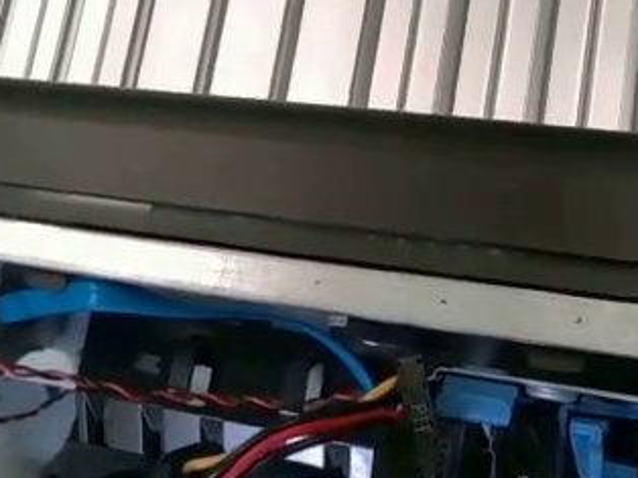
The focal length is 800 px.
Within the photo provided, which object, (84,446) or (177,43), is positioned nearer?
(84,446)

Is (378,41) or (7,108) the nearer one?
(7,108)

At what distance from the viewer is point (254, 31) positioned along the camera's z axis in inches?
15.48

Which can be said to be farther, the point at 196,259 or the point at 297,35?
the point at 297,35

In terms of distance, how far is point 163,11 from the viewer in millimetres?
410

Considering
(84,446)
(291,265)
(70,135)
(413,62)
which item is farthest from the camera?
(413,62)

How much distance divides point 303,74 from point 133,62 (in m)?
0.09

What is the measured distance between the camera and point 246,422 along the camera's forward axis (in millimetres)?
246

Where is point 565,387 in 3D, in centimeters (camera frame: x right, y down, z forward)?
(5.4, 3.2, 17.1)

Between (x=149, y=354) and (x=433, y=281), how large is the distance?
0.13 metres

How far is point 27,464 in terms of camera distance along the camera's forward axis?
37.3 cm

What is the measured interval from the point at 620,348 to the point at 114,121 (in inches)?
5.01

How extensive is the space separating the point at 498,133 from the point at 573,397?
2.47 inches

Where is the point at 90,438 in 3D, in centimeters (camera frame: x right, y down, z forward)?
(-7.4, 6.5, 27.1)

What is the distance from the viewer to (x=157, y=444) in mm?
263

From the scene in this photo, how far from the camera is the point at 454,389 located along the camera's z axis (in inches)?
6.92

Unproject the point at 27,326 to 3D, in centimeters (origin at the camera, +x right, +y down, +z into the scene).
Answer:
(-8.7, 2.6, 24.9)

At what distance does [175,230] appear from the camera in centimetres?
18.9

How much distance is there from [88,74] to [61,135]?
0.23 metres

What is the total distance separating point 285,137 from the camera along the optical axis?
183 mm

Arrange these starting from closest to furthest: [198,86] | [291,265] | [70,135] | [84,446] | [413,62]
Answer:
[291,265] < [70,135] < [84,446] < [413,62] < [198,86]

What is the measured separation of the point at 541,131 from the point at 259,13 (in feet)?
0.83

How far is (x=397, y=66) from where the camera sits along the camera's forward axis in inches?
14.49
